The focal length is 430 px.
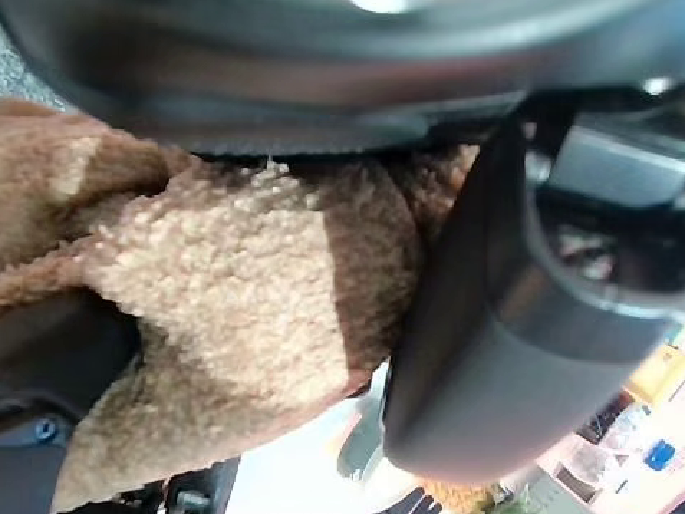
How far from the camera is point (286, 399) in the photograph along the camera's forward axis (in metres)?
0.084

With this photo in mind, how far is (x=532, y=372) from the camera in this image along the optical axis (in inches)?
2.41

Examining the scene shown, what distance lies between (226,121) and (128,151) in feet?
0.134

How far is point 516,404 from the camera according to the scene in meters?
0.068

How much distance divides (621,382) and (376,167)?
0.051 m

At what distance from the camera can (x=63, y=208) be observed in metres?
0.094

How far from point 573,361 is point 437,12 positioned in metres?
0.046

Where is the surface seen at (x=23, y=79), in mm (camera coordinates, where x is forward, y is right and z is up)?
(466, -317, 175)

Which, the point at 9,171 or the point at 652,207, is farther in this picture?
the point at 9,171

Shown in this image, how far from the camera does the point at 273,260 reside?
7.7cm

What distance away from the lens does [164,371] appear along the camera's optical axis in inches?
3.37

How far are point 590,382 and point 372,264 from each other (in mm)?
40

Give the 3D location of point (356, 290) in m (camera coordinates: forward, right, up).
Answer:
(0.080, 0.003, -0.006)

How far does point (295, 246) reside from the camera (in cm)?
7.7

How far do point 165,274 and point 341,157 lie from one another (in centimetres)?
3.7

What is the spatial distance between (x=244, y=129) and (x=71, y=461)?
0.080m

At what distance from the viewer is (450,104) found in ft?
0.184

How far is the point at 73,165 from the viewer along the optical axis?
0.301ft

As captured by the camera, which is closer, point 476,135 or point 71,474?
point 476,135

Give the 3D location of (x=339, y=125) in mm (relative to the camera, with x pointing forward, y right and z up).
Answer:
(59, 0, 17)

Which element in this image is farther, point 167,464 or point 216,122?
point 167,464
